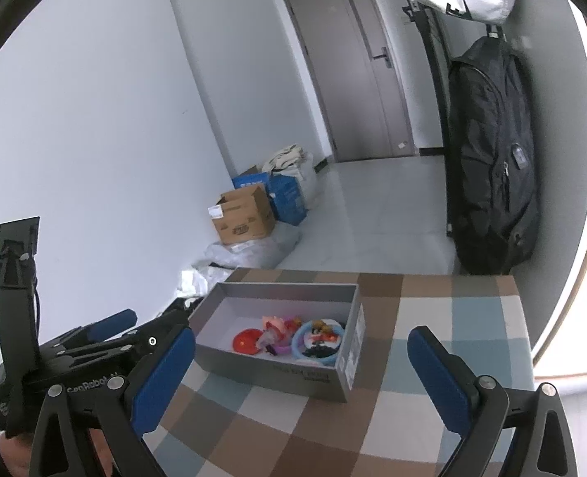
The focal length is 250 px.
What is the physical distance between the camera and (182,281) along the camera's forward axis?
1086mm

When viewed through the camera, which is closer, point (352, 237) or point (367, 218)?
point (352, 237)

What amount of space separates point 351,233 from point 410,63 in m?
1.710

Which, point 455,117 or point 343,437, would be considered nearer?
point 343,437

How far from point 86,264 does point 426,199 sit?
68.13 inches

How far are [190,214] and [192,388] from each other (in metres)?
1.045

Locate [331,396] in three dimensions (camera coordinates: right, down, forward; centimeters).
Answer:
(3.2, 13.6, 18.8)

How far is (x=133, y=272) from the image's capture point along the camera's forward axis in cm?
91.3

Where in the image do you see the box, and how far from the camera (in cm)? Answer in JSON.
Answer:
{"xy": [279, 362], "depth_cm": 18.1}

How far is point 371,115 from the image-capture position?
211.1 cm

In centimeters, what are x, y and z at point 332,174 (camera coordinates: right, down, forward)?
(34.8, -57.6, 222.1)

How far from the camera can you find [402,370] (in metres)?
0.196

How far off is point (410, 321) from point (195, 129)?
4.252 feet

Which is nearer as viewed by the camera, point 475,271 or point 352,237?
point 475,271

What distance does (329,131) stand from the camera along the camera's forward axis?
2385mm

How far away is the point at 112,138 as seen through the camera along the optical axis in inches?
31.38

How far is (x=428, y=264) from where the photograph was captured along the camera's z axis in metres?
0.896

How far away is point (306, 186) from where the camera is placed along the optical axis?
1.581 metres
